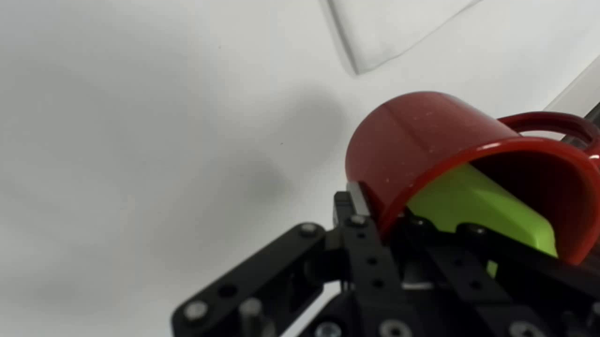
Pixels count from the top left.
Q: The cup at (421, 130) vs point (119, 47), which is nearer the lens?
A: cup at (421, 130)
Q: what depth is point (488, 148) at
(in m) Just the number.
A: 0.117
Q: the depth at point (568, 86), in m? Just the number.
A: 0.462
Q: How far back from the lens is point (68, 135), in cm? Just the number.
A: 20.7
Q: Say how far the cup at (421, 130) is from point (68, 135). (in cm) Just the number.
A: 20.0
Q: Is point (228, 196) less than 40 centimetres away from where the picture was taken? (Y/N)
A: Y
